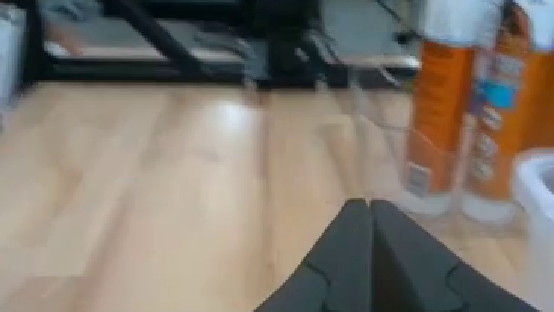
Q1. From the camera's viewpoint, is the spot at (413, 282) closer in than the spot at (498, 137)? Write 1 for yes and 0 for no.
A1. 1

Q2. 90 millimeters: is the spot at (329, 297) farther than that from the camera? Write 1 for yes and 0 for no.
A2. 0

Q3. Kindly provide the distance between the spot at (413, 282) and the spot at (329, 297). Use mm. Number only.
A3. 13

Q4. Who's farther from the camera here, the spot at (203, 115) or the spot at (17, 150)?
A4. spot at (203, 115)

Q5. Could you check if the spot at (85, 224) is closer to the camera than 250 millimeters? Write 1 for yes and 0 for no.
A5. 0

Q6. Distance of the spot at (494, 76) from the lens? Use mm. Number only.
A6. 386

